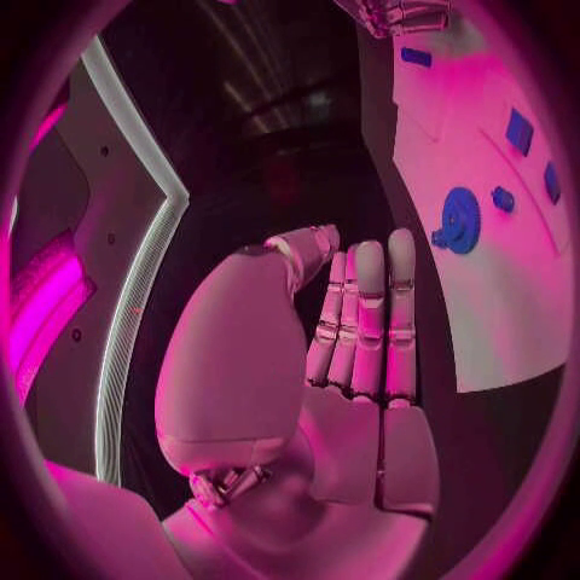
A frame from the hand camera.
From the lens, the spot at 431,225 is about 18.9 centimetres away.
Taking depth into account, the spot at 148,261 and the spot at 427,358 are 157.1 centimetres apart.
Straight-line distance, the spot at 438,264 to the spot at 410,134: 18.8 centimetres.
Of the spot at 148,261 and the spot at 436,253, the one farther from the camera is the spot at 148,261.
